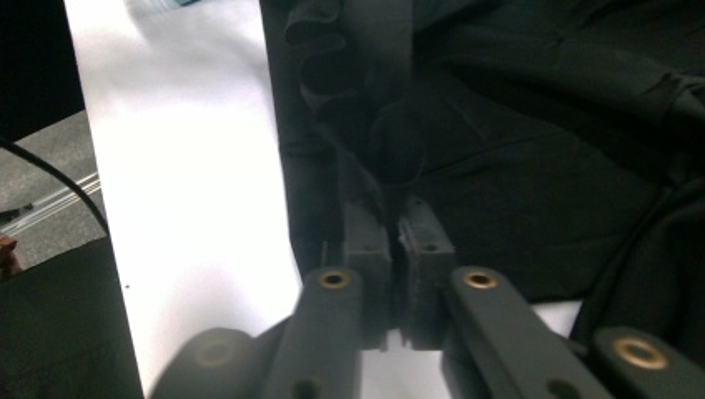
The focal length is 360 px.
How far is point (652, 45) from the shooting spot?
170mm

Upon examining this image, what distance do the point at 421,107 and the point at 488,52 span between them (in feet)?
0.143

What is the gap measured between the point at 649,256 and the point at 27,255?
1421 millimetres

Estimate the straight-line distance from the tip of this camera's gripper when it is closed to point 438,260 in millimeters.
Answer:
38

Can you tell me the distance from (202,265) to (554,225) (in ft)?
0.474

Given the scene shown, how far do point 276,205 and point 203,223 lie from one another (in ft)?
0.113

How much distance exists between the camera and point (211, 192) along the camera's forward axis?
0.176 meters

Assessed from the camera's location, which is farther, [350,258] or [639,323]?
[639,323]

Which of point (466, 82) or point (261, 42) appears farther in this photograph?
point (261, 42)

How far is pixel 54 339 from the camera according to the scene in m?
0.287

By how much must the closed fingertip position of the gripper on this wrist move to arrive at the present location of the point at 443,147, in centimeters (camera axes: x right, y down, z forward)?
(3.4, -3.1, 5.6)

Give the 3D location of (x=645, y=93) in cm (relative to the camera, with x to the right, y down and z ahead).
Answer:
(11.2, -4.0, 13.7)

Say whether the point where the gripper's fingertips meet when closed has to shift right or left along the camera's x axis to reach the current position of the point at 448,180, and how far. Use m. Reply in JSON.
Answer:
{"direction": "right", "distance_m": 0.033}

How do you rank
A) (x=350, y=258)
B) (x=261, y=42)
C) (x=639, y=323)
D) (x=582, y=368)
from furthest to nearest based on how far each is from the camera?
(x=261, y=42) → (x=639, y=323) → (x=350, y=258) → (x=582, y=368)

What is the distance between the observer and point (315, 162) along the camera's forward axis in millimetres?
152

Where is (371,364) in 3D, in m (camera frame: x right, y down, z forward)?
(0.007, 0.056, 0.121)

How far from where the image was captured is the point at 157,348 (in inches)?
5.31

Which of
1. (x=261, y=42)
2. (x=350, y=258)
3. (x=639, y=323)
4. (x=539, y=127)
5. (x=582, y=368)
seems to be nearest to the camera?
(x=582, y=368)

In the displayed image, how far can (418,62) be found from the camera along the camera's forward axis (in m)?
0.197

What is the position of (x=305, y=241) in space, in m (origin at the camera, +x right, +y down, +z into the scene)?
(-0.018, 0.016, 0.137)

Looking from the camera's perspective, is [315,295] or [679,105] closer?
[315,295]

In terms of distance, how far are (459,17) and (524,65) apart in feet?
0.164

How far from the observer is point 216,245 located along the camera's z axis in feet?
0.518

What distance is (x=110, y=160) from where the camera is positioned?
19.6cm

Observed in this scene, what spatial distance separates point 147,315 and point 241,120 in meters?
0.111

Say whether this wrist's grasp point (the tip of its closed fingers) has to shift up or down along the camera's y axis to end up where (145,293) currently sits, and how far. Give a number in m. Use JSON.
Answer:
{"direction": "down", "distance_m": 0.032}

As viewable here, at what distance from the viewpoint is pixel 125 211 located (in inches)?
6.86
